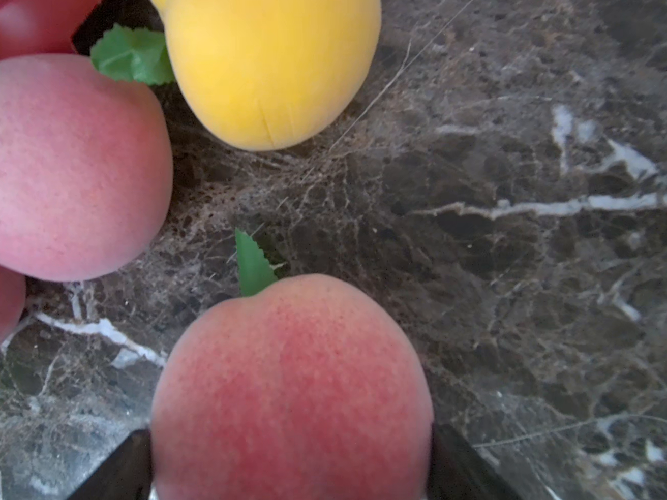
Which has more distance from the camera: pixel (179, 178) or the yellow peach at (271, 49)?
pixel (179, 178)
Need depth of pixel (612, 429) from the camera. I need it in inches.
5.7
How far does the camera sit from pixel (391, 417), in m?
0.083
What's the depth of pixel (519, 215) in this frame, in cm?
15.2
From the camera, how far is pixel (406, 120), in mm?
157
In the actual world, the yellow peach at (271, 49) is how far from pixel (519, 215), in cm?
11.7
